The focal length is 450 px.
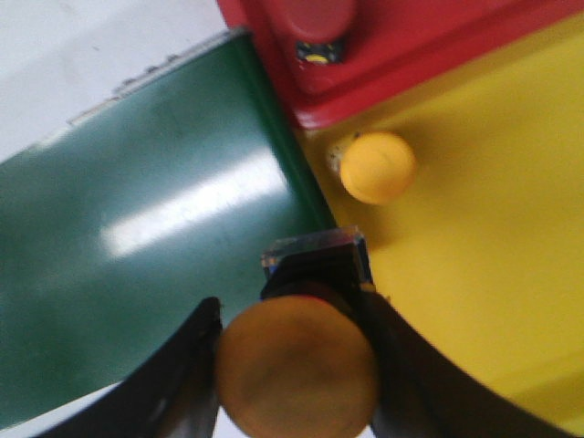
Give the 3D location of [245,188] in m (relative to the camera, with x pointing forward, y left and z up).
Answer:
(0.245, 0.024, 0.011)

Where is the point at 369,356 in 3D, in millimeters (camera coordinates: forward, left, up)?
(92, -16, -30)

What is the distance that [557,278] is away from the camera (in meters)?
0.299

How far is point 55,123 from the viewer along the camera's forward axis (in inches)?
12.88

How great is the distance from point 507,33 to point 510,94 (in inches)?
1.78

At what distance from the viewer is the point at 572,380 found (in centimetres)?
30.6

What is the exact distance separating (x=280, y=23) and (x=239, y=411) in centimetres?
26.4

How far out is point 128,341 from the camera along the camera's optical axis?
26.6 centimetres

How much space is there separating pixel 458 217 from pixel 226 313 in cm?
16.5

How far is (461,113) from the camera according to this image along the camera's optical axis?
29.3 centimetres

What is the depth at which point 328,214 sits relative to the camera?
9.84 inches

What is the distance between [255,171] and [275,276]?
0.124m

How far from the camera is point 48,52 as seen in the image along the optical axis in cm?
32.2

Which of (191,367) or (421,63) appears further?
(421,63)

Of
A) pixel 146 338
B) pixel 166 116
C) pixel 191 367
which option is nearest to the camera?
pixel 191 367

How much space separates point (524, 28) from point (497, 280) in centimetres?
15.8

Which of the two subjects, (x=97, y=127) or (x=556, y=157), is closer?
(x=97, y=127)

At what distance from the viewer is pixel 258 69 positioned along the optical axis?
0.241 metres

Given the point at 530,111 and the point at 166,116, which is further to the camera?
the point at 530,111

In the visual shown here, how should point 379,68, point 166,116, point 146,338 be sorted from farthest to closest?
point 379,68, point 146,338, point 166,116

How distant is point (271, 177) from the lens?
24.3 cm

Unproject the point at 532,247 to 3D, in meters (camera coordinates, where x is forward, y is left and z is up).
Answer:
(0.299, -0.160, -0.026)

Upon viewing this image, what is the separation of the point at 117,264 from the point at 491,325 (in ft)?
0.808
